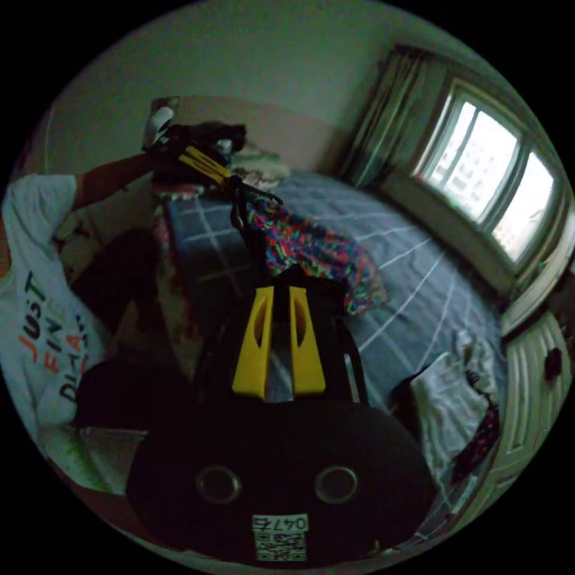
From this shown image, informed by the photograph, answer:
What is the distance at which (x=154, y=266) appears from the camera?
0.503 meters

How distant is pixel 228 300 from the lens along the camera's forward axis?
0.443 metres

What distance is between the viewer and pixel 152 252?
0.510m

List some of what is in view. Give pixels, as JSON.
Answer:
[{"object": "bed", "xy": [413, 281]}]
